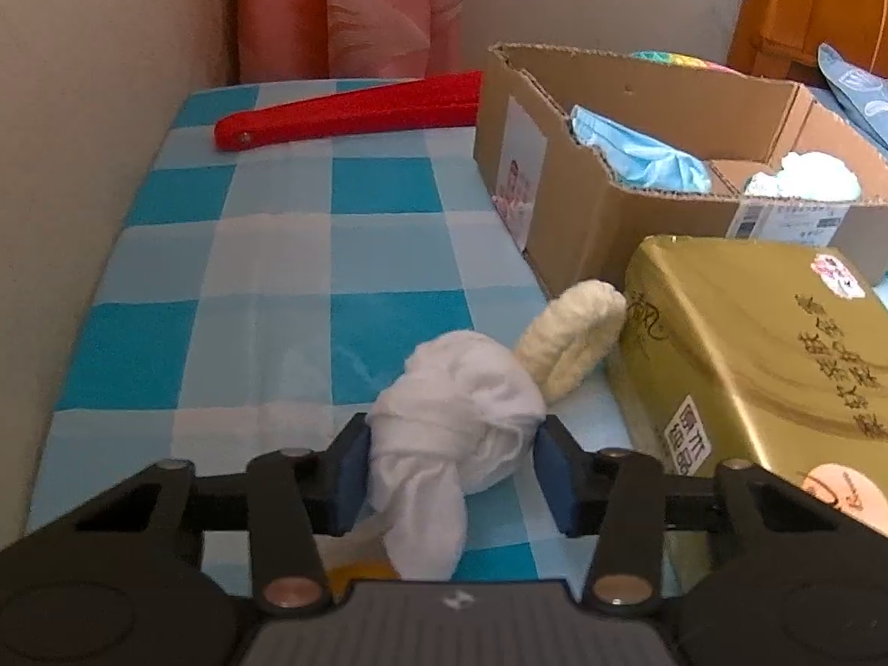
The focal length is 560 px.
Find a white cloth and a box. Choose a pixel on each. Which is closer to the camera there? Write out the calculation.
White cloth: at (453, 428), depth ≈ 13.2 cm
Box: at (578, 225), depth ≈ 19.9 cm
Compare the depths: 13.2 < 19.9
Closer to the camera: white cloth
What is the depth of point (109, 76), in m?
0.221
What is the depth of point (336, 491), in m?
0.098
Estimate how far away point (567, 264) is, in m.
0.211
